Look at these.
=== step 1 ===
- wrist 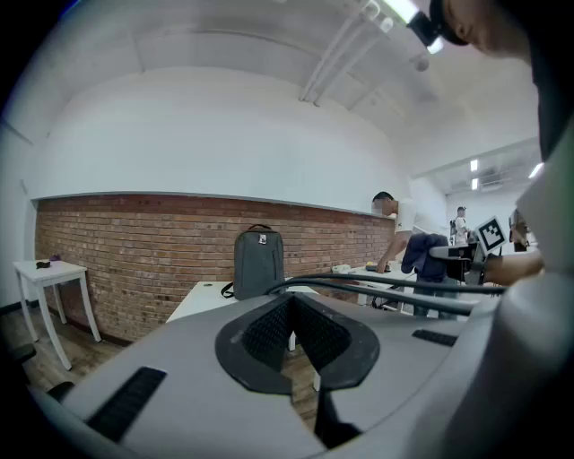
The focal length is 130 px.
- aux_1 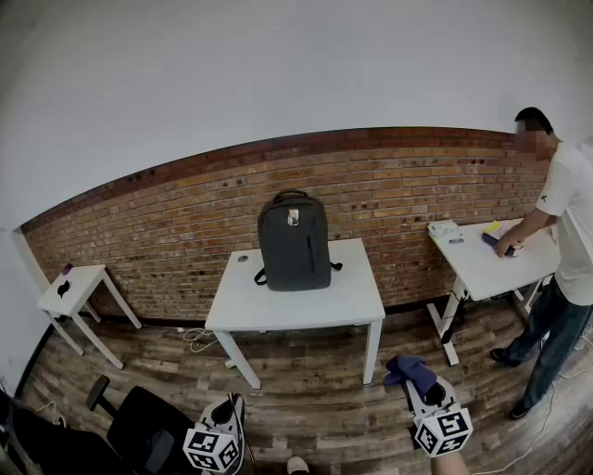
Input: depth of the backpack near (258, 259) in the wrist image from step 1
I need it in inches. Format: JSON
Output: {"result_in": 28.4}
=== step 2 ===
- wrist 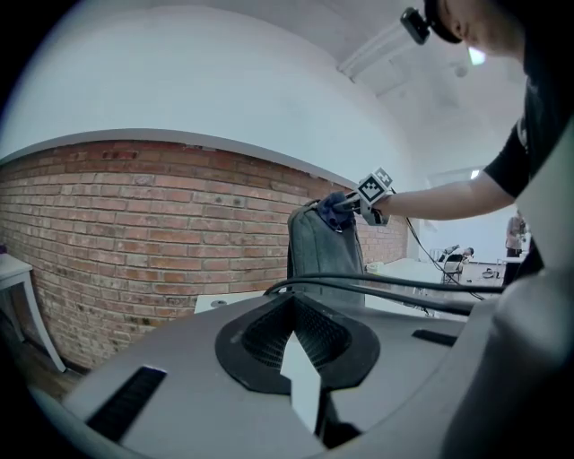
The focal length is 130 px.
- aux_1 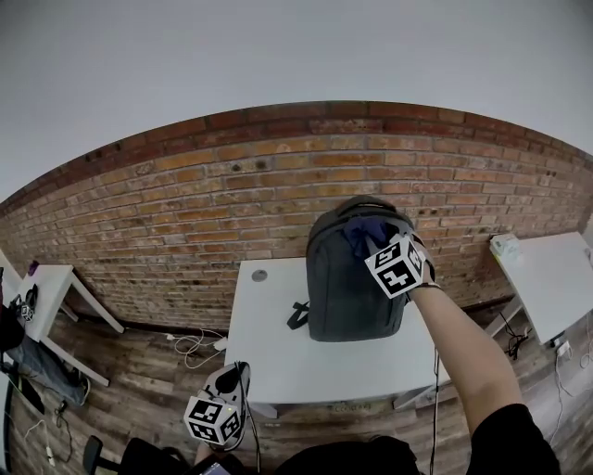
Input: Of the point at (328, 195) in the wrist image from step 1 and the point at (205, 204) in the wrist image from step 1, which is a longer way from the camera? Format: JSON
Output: {"result": "point at (328, 195) in the wrist image from step 1"}
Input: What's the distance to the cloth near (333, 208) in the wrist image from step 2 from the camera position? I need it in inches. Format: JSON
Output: {"result_in": 17.4}
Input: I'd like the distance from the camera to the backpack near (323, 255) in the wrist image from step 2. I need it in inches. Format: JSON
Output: {"result_in": 14.4}
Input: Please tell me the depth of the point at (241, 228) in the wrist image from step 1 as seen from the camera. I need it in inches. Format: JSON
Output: {"result_in": 42.1}
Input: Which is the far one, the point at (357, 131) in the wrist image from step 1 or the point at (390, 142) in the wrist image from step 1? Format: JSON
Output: {"result": "point at (390, 142) in the wrist image from step 1"}
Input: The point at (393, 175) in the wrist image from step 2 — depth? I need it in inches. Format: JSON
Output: {"result_in": 42.4}
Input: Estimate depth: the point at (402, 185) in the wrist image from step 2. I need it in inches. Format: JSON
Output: {"result_in": 47.0}
